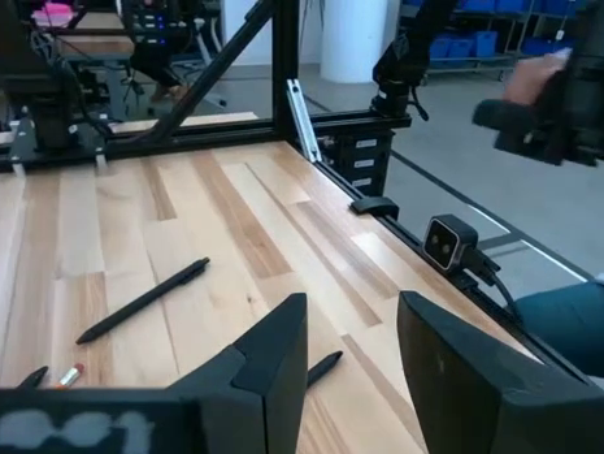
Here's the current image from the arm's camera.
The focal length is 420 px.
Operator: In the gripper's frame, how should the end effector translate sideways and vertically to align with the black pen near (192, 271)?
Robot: left 13.7 cm; down 12.0 cm
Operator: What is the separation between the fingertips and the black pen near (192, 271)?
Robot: 34.2 cm
